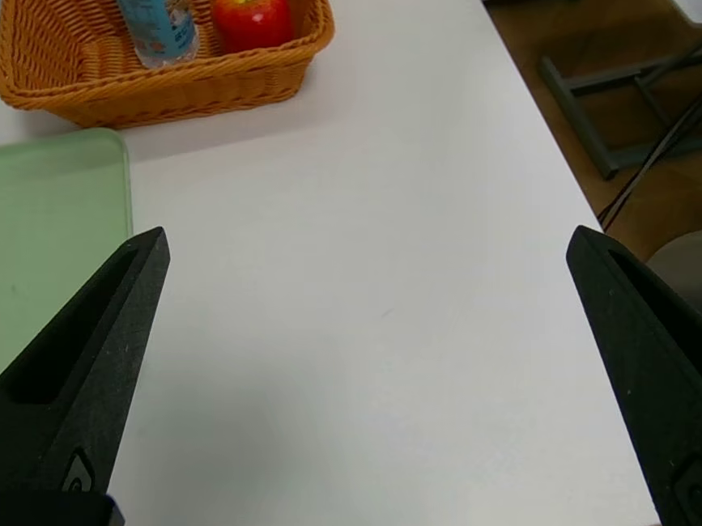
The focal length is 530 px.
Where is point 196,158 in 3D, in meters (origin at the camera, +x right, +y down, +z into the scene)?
(-0.151, -0.102, 0.506)

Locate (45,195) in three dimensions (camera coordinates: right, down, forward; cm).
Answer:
(-28.5, -6.3, 47.5)

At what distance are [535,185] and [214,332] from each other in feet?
1.033

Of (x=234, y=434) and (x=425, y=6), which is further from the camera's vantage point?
(x=425, y=6)

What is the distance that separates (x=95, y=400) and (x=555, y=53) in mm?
1989

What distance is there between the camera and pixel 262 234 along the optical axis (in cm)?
46.3

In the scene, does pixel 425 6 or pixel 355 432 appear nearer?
pixel 355 432

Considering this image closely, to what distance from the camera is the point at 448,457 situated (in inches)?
14.76

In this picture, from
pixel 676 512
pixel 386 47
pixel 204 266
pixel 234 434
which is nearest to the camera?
pixel 676 512

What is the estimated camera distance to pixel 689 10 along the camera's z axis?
0.901 metres

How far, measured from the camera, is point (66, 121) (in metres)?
0.525

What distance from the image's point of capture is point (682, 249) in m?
1.375

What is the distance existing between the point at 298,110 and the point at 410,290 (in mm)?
229

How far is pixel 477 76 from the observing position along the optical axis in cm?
56.4

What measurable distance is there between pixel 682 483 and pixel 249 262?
390 mm

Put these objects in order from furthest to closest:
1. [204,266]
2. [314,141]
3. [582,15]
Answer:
1. [582,15]
2. [314,141]
3. [204,266]

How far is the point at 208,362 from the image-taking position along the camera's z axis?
15.97 inches

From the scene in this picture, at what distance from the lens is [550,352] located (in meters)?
0.415

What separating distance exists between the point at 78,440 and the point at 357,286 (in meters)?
0.367

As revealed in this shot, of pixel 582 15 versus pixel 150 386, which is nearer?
pixel 150 386

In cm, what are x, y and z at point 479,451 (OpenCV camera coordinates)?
(9.1, 13.4, 37.8)

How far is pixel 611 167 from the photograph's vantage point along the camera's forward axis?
1524 millimetres

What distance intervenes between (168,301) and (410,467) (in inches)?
9.08
